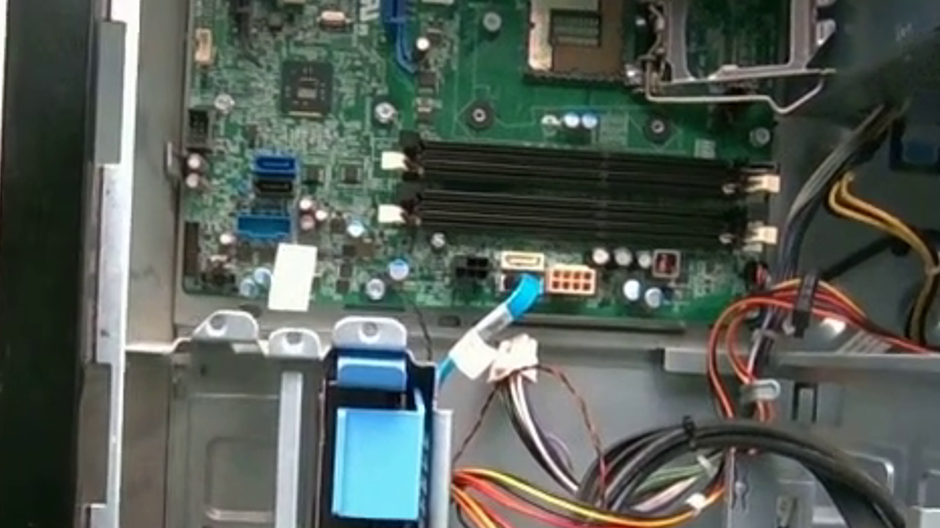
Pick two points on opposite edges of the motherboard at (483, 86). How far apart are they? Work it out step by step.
True size ≈ 22.9 cm
Endpoints: (190, 73), (761, 99)
Size in the image = √((761 - 190)² + (99 - 73)²) = 572 px
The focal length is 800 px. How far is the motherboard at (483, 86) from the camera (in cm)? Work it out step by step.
Depth = focal length · true size / size in the image = 800 · 22.9 / 572 = 32.0 cm
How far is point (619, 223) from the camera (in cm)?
32.5
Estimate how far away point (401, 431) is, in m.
0.19
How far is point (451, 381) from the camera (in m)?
0.34
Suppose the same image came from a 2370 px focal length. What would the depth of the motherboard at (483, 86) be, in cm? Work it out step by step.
Depth = focal length · true size / size in the image = 2370 · 22.9 / 572 = 94.9 cm
